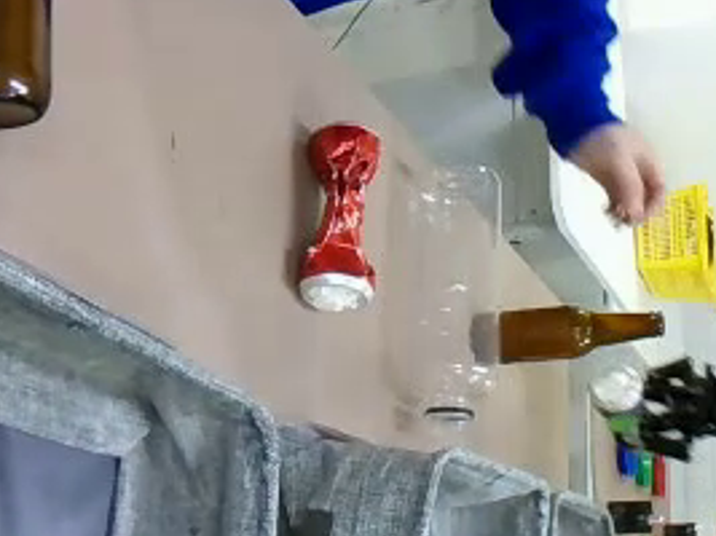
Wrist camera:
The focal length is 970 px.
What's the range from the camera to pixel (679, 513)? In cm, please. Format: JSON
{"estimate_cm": 357.9}
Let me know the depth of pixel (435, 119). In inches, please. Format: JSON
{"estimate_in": 92.9}
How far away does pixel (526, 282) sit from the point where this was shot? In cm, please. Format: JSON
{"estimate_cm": 117.6}
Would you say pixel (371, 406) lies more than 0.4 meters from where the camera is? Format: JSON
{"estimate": true}
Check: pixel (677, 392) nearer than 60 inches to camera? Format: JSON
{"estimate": true}
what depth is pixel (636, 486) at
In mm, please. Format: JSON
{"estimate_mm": 2418}
